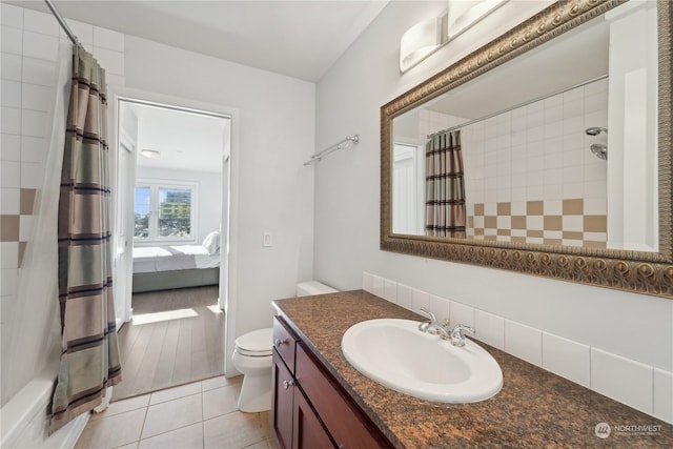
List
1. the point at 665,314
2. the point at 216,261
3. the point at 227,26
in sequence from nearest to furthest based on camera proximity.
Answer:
the point at 665,314 → the point at 227,26 → the point at 216,261

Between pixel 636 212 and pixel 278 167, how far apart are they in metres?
2.11

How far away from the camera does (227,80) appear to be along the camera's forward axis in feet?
7.00

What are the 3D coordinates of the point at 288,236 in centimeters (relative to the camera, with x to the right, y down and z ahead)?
(-41, 10, 236)

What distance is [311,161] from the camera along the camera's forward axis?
2.28 m

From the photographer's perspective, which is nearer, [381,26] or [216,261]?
[381,26]

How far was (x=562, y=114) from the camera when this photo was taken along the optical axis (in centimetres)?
77

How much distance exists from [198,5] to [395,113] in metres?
1.31

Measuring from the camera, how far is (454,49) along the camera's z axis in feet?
3.63

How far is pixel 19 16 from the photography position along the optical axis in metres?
1.57

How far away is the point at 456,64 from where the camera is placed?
3.54 feet

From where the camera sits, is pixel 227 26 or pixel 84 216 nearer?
pixel 84 216

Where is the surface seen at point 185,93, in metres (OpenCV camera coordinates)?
(-1.11, -0.96, 2.00)

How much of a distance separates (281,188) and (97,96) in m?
1.25

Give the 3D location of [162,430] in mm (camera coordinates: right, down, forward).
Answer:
(-999, 1183, 1566)

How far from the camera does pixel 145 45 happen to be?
1.88 m

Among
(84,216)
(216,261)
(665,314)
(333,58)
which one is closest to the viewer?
(665,314)

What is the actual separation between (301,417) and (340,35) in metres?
2.16

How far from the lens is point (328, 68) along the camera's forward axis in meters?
2.21

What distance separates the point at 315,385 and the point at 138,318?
333 cm

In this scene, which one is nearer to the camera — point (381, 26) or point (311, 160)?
point (381, 26)

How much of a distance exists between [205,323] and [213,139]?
255 centimetres

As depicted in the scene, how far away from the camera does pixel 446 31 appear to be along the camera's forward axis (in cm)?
112
